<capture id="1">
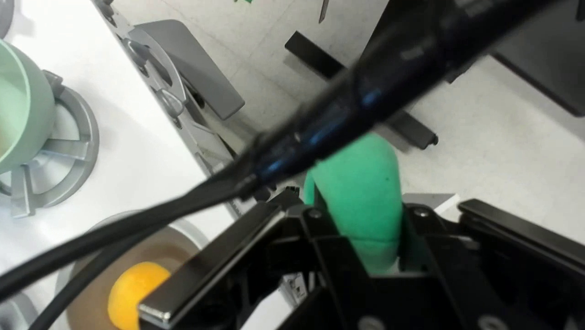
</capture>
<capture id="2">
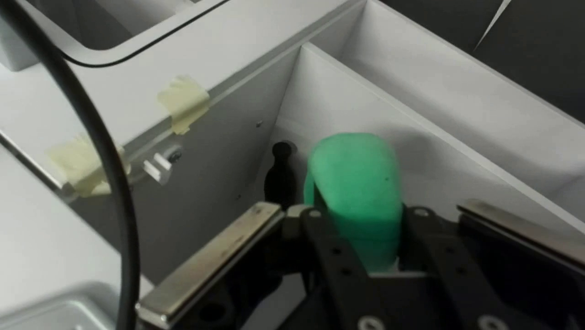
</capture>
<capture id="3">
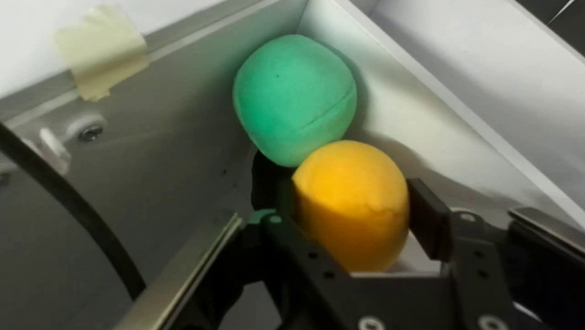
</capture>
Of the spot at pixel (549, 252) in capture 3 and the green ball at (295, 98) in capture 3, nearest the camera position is the spot at pixel (549, 252) in capture 3.
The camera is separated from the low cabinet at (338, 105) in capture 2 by 0.254 m.
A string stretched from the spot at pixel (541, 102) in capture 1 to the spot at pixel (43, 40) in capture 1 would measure 1.518 m.
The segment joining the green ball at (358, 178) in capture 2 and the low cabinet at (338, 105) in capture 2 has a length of 0.124 m.
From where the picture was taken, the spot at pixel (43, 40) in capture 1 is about 0.341 m away.
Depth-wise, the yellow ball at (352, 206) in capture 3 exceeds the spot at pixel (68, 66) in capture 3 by 0.033 m.
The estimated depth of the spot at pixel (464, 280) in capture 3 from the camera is 0.084 m.
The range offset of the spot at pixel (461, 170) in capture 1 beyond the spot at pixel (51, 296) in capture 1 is 0.923 m.
